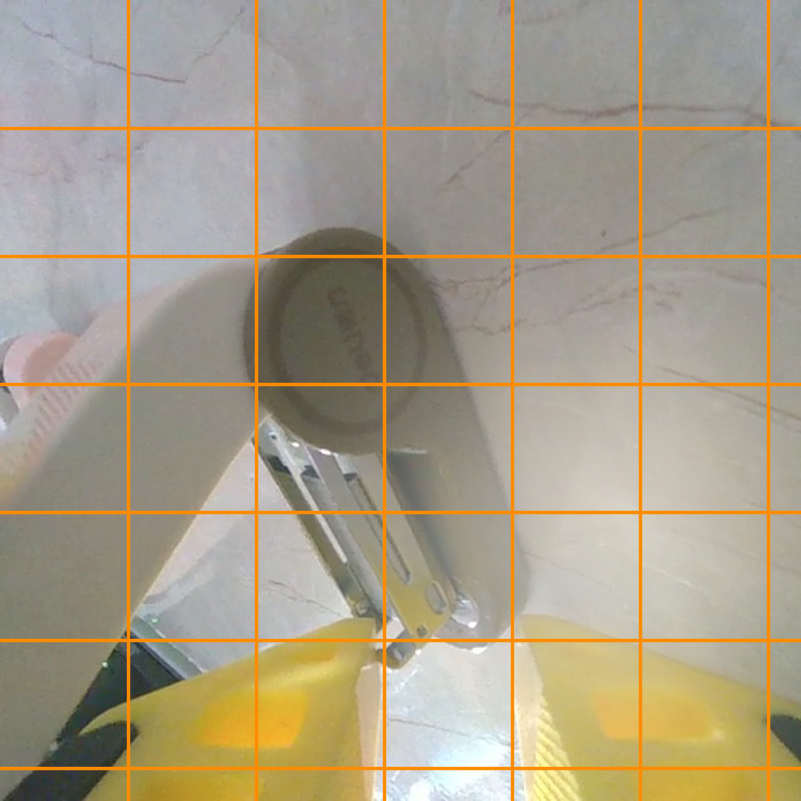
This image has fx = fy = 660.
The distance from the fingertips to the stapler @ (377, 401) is 3.9 cm.
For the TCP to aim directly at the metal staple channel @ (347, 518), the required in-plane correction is 1.3 cm to the left and 2.0 cm up.
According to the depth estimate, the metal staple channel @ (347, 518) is 8.8 cm from the camera.
